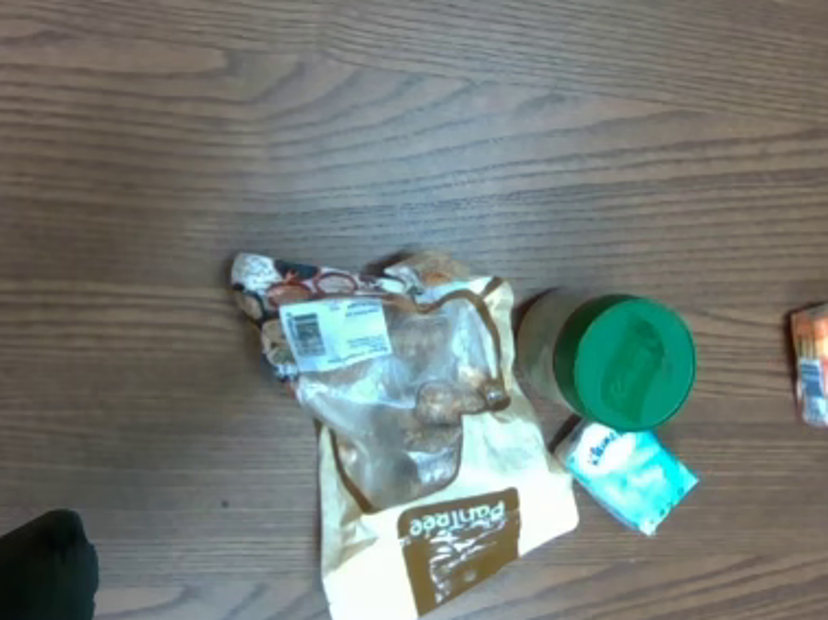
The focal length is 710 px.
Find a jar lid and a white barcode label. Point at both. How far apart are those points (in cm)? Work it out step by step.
Jar lid: at (623, 348), depth ≈ 34.1 cm
White barcode label: at (337, 332), depth ≈ 34.7 cm
Offset across the image ≈ 13.8 cm
Depth offset = 34.7 − 34.1 = 0.6 cm
Straight-line distance = √(offset across the image² + depth offset²) = √(13.8² + 0.6²) = 13.8 cm
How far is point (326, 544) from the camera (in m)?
0.38
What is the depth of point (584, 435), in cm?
40.5
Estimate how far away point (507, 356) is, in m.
0.40
